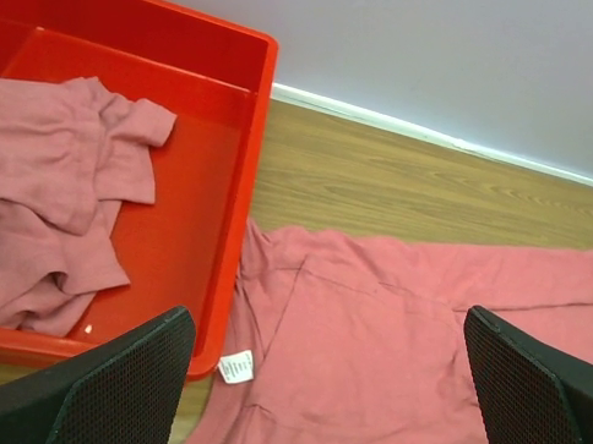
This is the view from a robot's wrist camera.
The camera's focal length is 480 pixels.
the pink cloth at x=355, y=422 horizontal offset from tool tip (millimetres) ... right: 15
remaining stroke from the gripper tips to the pink cloth at x=355, y=422 (millimetres) ... 79
